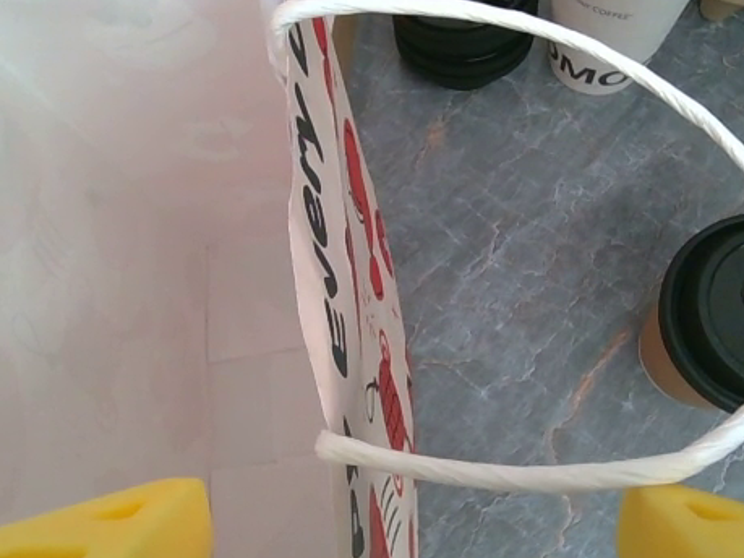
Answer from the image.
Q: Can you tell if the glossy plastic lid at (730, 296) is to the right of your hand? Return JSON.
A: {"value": true}
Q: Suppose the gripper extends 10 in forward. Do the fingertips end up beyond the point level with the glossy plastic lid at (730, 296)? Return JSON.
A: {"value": true}
